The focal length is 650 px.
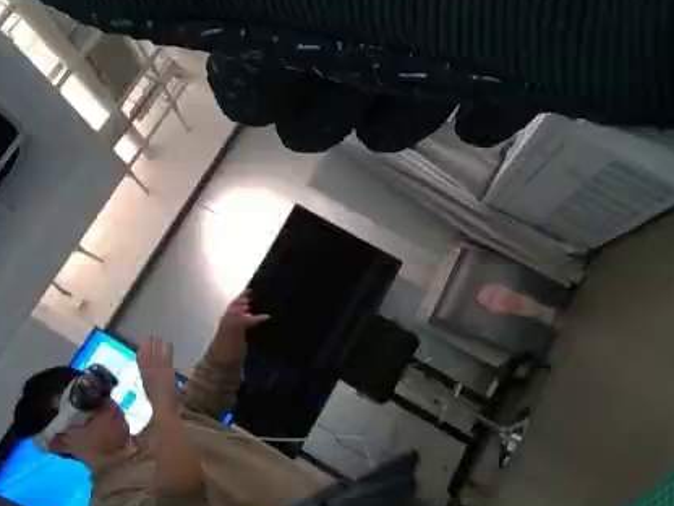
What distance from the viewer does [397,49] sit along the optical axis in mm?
72

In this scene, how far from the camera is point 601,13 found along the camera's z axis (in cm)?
6.3

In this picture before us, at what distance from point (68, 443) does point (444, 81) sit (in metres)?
1.270

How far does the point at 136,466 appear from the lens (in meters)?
1.128

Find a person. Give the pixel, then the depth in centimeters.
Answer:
(125,458), 116.2 centimeters

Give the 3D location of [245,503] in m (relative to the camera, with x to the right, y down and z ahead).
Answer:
(-0.148, 0.402, 1.073)

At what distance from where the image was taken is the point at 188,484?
0.918m

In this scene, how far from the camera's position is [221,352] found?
4.412 feet

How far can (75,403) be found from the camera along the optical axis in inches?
47.19

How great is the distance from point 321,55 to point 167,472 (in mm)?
924

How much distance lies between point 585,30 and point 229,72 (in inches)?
2.35

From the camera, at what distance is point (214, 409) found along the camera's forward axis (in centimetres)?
133.8

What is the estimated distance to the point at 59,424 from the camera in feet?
3.920

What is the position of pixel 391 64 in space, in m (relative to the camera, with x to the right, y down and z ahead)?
(0.006, -0.022, 0.074)

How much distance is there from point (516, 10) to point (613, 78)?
0.039 ft
